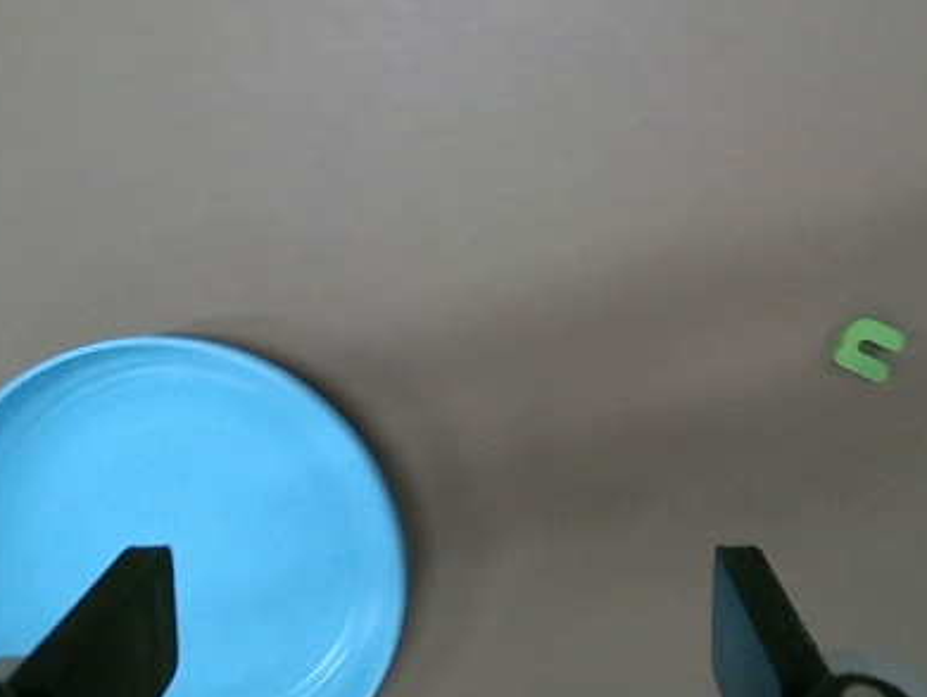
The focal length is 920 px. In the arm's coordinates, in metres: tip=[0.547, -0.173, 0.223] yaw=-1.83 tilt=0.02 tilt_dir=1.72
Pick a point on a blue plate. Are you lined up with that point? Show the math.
Blue plate: pixel (181, 443)
Where the gripper would land: (491, 314)
Gap right in the picture: about -0.130 m
Gap up in the picture: about -0.051 m
Picture right, in the arm's axes = (cos(yaw), sin(yaw)) = (cos(-1.83), sin(-1.83)) = (-0.256, -0.967)
Picture up, in the arm's axes = (-sin(yaw), cos(yaw)) = (0.967, -0.256)
Move = gap right * picture right + gap up * picture up = -0.130 * (-0.256, -0.967) + (-0.051) * (0.967, -0.256) = (-0.016, 0.139) m
New position = tip + move = (0.547, -0.173) + (-0.016, 0.139) = (0.531, -0.034) m
Length of the move = sqrt((-0.016)^2 + 0.139^2) = 0.140 m
Lined up (within 0.02 m)? 0.140 >= 0.02, so no
